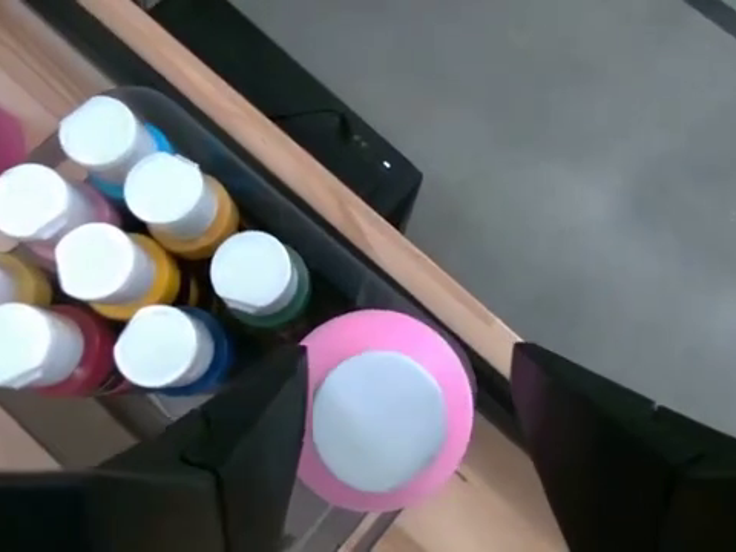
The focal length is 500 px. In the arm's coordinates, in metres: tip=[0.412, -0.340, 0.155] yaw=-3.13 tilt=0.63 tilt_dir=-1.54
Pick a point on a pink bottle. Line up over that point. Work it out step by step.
Pink bottle: at (381, 405)
Spot straight below the gripper: (420, 363)
Error right in the image: about -0.008 m
Error up in the image: about -0.010 m
Image right, in the arm's axes = (cos(yaw), sin(yaw)) = (cos(-3.13), sin(-3.13)) = (-1.000, -0.012)
Image up, in the arm's axes = (-sin(yaw), cos(yaw)) = (0.012, -1.000)
Move = error right * image right + error up * image up = -0.008 * (-1.000, -0.012) + (-0.010) * (0.012, -1.000) = (0.008, 0.010) m
Goal = tip + move = (0.412, -0.340) + (0.008, 0.010) = (0.420, -0.330) m
Distance to move = sqrt(0.008^2 + 0.010^2) = 0.013 m
Already lined up (within 0.02 m)? 0.013 < 0.02, so yes
